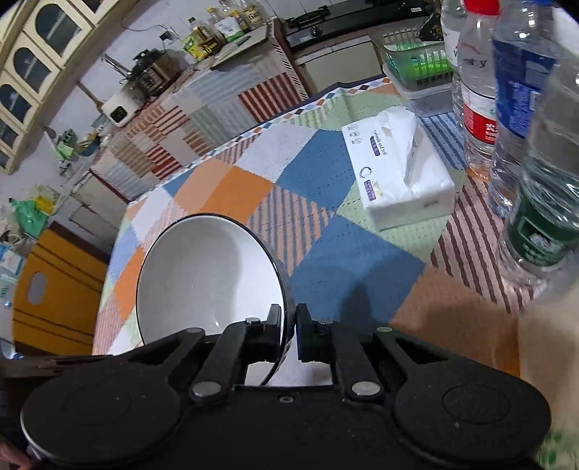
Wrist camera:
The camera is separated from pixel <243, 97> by 43.4 in.
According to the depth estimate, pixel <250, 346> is 3.8 in from the camera.
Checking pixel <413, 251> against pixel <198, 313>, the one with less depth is pixel <198, 313>.
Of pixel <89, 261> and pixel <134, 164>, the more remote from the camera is pixel <134, 164>.
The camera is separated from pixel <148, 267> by 6.3 in.
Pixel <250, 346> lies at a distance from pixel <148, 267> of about 4.0 in.
